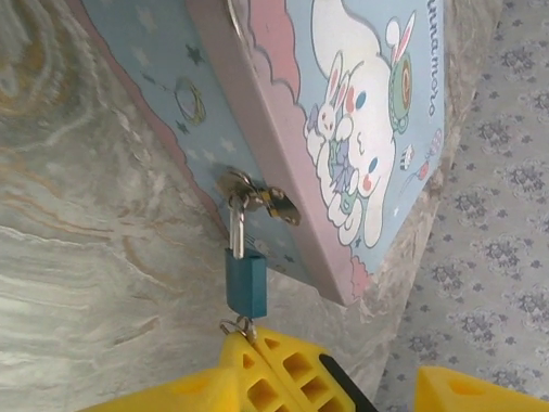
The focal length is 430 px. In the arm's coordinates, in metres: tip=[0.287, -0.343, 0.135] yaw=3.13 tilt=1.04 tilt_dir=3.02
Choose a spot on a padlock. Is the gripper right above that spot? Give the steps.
Padlock: at (245, 265)
Spot straight below the gripper: (27, 242)
Offset right in the image ≈ 0.047 m
Offset up in the image ≈ -0.018 m
Image right, in the arm's axes = (cos(yaw), sin(yaw)) = (cos(3.13), sin(3.13)) = (-1.000, 0.012)
Image up, in the arm's axes = (-sin(yaw), cos(yaw)) = (-0.012, -1.000)
Move = offset right × image right + offset up × image up = 0.047 × (-1.000, 0.012) + (-0.018) × (-0.012, -1.000) = (-0.047, 0.019) m
New position = tip + move = (0.287, -0.343) + (-0.047, 0.019) = (0.240, -0.324) m
Length of the move = √((-0.047)² + 0.019²) = 0.051 m
Lined up (within 0.02 m)? 0.051 ≥ 0.02, so no
